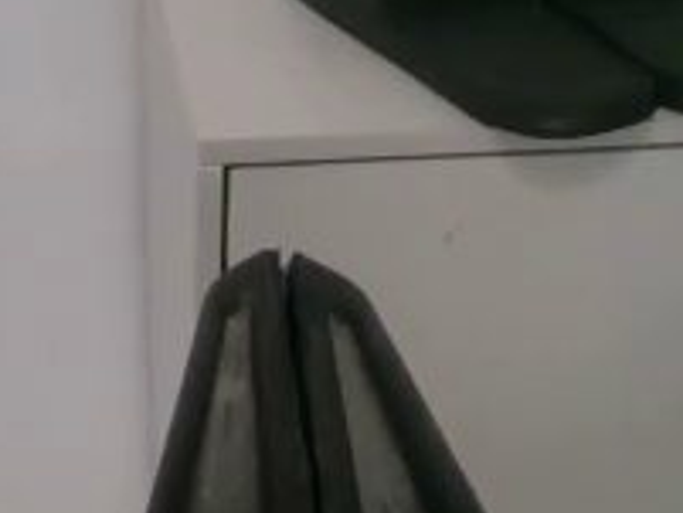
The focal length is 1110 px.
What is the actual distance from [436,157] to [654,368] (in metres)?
0.169

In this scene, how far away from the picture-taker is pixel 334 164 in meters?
0.418

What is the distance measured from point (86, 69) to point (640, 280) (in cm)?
37.6

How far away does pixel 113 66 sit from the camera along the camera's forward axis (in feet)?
2.292

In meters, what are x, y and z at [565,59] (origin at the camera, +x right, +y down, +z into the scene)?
(0.084, -0.076, 0.454)

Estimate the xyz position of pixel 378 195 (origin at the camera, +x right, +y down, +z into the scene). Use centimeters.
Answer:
(1.2, -2.3, 43.1)

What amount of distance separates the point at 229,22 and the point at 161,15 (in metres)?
0.046

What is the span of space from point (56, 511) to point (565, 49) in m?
0.606

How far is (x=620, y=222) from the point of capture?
0.472m

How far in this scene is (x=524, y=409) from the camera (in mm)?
521

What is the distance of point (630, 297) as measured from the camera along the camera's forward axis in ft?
1.632

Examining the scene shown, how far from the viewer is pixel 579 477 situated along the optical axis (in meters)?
0.559

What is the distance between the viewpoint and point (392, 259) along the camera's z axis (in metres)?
0.448

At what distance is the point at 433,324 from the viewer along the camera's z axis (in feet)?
1.559

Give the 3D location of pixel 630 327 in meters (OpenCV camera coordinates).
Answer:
(0.124, 0.032, 0.508)

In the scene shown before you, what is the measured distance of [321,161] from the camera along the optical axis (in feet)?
1.362
